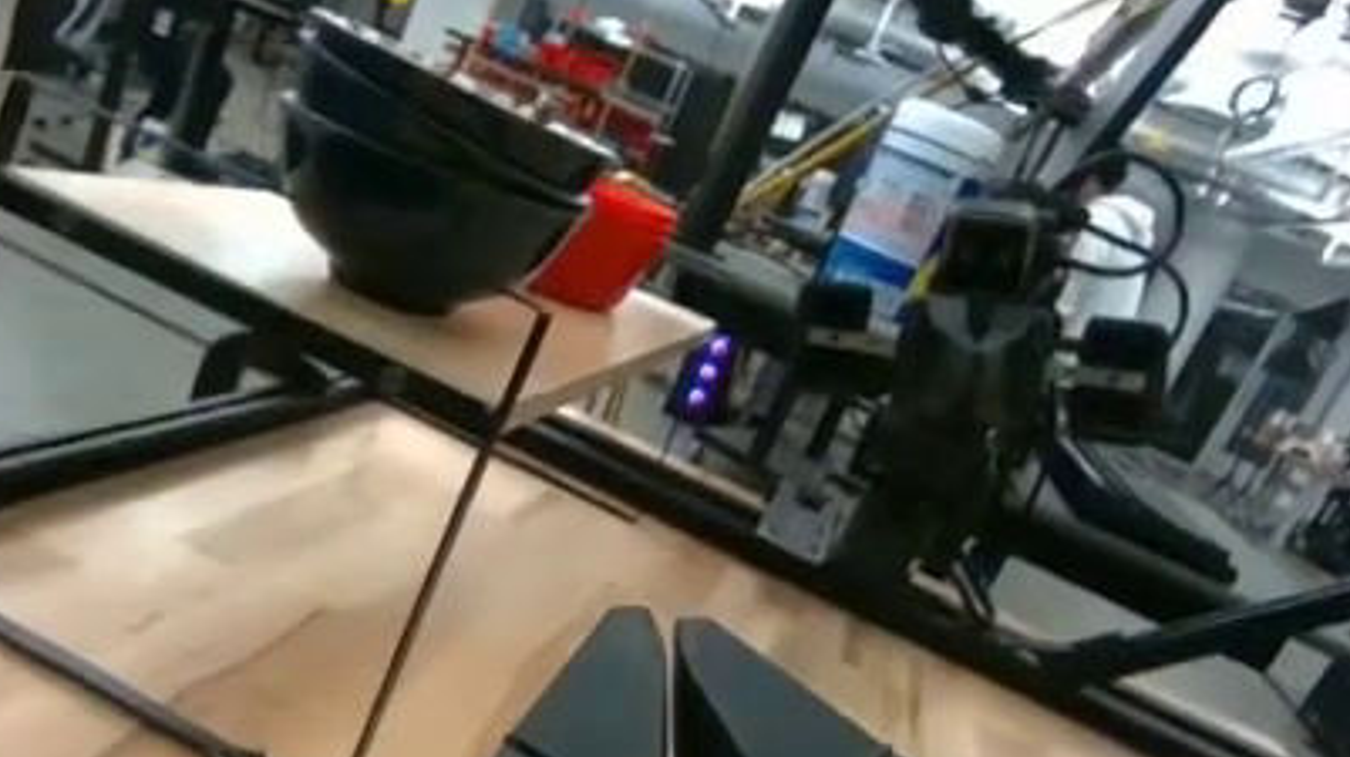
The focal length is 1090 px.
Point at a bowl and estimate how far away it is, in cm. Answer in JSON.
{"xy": [429, 237], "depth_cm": 43.3}
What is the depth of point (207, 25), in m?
3.966
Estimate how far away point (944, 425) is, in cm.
78.5
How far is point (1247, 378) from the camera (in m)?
4.398
